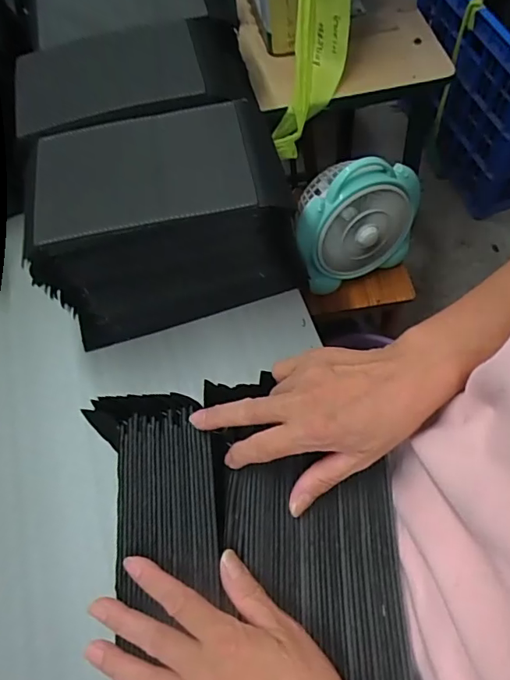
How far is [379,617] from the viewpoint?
0.333 meters

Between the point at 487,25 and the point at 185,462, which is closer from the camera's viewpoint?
the point at 185,462

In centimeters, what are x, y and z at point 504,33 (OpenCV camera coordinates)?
(56.9, -69.6, 115.5)

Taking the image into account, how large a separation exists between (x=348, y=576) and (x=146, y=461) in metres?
0.168

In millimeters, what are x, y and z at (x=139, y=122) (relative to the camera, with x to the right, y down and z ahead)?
(-124, -233, 543)

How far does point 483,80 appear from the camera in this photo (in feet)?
4.260

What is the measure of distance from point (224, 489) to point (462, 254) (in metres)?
1.303

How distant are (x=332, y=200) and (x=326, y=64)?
20.3 cm

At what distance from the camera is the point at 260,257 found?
578mm

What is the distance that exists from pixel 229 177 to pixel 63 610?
1.461ft

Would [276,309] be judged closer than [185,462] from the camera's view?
No

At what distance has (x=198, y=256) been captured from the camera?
1.805 ft

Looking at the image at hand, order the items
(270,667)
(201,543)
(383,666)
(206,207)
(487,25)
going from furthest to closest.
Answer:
1. (487,25)
2. (206,207)
3. (201,543)
4. (383,666)
5. (270,667)

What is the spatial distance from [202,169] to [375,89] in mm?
430

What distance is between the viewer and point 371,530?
35.5cm

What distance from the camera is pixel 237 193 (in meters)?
0.492

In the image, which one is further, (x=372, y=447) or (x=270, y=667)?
(x=372, y=447)

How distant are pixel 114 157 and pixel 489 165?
3.915 ft

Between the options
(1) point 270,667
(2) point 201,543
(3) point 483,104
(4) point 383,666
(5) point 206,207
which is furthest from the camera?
(3) point 483,104

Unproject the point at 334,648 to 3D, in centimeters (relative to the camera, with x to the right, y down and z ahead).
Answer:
(5.1, 19.7, 32.4)

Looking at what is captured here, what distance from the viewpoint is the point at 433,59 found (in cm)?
80.0

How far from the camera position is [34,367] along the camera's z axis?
597mm

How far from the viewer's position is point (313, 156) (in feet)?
5.696
